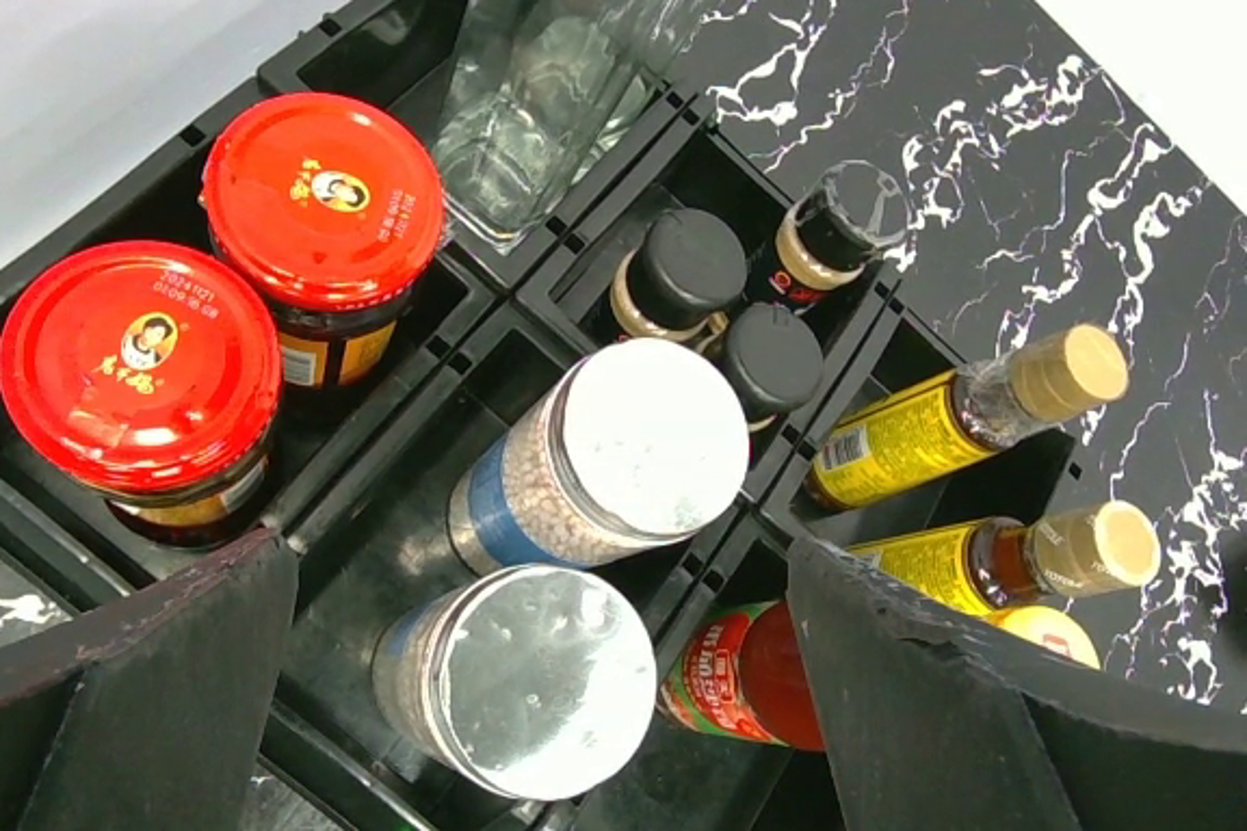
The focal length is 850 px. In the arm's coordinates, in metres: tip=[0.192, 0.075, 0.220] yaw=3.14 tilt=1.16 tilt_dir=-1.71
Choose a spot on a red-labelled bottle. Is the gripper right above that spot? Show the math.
Red-labelled bottle: pixel (734, 684)
Where the gripper would land: (466, 591)
Offset right in the image ≈ 0.112 m
Offset up in the image ≈ -0.023 m
Image right, in the arm's axes = (cos(yaw), sin(yaw)) = (cos(3.14), sin(3.14)) = (-1.000, 0.002)
Image up, in the arm's axes = (-sin(yaw), cos(yaw)) = (-0.002, -1.000)
Move = offset right × image right + offset up × image up = 0.112 × (-1.000, 0.002) + (-0.023) × (-0.002, -1.000) = (-0.112, 0.023) m
Goal = tip + move = (0.192, 0.075) + (-0.112, 0.023) = (0.080, 0.098) m
Distance to move = √((-0.112)² + 0.023²) = 0.114 m
Lined up (within 0.02 m)? 0.114 ≥ 0.02, so no
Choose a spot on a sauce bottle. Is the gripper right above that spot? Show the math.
Sauce bottle: pixel (990, 565)
Where the gripper would land: (466, 591)
Offset right in the image ≈ 0.198 m
Offset up in the image ≈ 0.019 m
Image right, in the arm's axes = (cos(yaw), sin(yaw)) = (cos(3.14), sin(3.14)) = (-1.000, 0.002)
Image up, in the arm's axes = (-sin(yaw), cos(yaw)) = (-0.002, -1.000)
Move = offset right × image right + offset up × image up = 0.198 × (-1.000, 0.002) + 0.019 × (-0.002, -1.000) = (-0.198, -0.019) m
Goal = tip + move = (0.192, 0.075) + (-0.198, -0.019) = (-0.006, 0.056) m
Distance to move = √((-0.198)² + (-0.019)²) = 0.199 m
Lined up (within 0.02 m)? 0.199 ≥ 0.02, so no
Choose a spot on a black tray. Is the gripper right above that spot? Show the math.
Black tray: pixel (706, 165)
Where the gripper would land: (466, 591)
Offset right in the image ≈ 0.136 m
Offset up in the image ≈ 0.223 m
Image right, in the arm's axes = (cos(yaw), sin(yaw)) = (cos(3.14), sin(3.14)) = (-1.000, 0.002)
Image up, in the arm's axes = (-sin(yaw), cos(yaw)) = (-0.002, -1.000)
Move = offset right × image right + offset up × image up = 0.136 × (-1.000, 0.002) + 0.223 × (-0.002, -1.000) = (-0.136, -0.223) m
Goal = tip + move = (0.192, 0.075) + (-0.136, -0.223) = (0.056, -0.148) m
Distance to move = √((-0.136)² + (-0.223)²) = 0.261 m
Lined up (within 0.02 m)? 0.261 ≥ 0.02, so no
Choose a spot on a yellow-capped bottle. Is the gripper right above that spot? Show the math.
Yellow-capped bottle: pixel (960, 416)
Where the gripper would land: (466, 591)
Offset right in the image ≈ 0.198 m
Offset up in the image ≈ 0.077 m
Image right, in the arm's axes = (cos(yaw), sin(yaw)) = (cos(3.14), sin(3.14)) = (-1.000, 0.002)
Image up, in the arm's axes = (-sin(yaw), cos(yaw)) = (-0.002, -1.000)
Move = offset right × image right + offset up × image up = 0.198 × (-1.000, 0.002) + 0.077 × (-0.002, -1.000) = (-0.198, -0.077) m
Goal = tip + move = (0.192, 0.075) + (-0.198, -0.077) = (-0.006, -0.002) m
Distance to move = √((-0.198)² + (-0.077)²) = 0.212 m
Lined up (within 0.02 m)? 0.212 ≥ 0.02, so no
